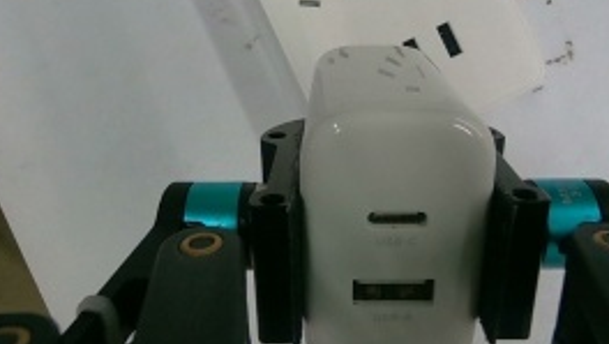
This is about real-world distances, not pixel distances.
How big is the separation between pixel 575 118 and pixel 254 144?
0.446 feet

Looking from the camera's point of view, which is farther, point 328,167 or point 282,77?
point 282,77

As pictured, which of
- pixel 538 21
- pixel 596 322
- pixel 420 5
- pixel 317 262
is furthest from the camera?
pixel 538 21

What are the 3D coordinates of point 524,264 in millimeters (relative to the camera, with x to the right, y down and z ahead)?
(35, 14, 78)

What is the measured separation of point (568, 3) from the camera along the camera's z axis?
0.20m

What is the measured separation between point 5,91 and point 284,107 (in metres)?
0.12

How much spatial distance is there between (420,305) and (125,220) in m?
0.16

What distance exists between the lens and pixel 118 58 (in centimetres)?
20.8

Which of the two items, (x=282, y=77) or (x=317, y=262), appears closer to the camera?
(x=317, y=262)

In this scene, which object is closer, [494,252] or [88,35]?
[494,252]

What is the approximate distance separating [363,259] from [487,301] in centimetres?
2.3

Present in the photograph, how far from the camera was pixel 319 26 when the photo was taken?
7.02 inches

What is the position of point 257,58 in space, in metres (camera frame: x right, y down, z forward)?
(-0.020, -0.047, 0.207)

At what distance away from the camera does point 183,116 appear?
0.21m

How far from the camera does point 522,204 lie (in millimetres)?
75

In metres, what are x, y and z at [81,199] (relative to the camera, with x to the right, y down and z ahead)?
(-0.091, 0.011, 0.211)

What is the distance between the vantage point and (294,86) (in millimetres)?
208

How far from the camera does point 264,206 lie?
7.7cm

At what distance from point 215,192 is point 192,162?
12.7 centimetres

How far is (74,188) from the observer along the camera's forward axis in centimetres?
21.1

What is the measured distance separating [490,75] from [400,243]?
0.12m

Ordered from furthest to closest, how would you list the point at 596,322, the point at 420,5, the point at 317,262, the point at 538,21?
the point at 538,21 → the point at 420,5 → the point at 317,262 → the point at 596,322

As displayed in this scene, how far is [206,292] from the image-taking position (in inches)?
2.49
